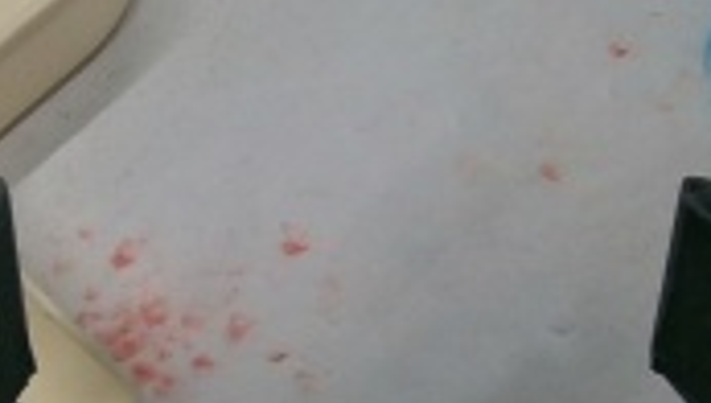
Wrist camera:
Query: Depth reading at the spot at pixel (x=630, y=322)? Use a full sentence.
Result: The range from the camera to the spot at pixel (x=630, y=322) is 13.9 centimeters.
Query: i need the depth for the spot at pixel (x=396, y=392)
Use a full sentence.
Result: The spot at pixel (x=396, y=392) is at a depth of 13.9 centimeters.
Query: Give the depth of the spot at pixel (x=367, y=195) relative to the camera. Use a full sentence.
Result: In camera coordinates, the spot at pixel (x=367, y=195) has a depth of 16.1 centimeters.
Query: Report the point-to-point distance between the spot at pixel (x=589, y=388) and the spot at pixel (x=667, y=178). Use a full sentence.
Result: The segment joining the spot at pixel (x=589, y=388) and the spot at pixel (x=667, y=178) has a length of 4.0 centimeters.
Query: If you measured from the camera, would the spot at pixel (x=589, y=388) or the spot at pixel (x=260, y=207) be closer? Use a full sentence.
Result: From the camera's viewpoint, the closer of the spot at pixel (x=589, y=388) and the spot at pixel (x=260, y=207) is the spot at pixel (x=589, y=388).
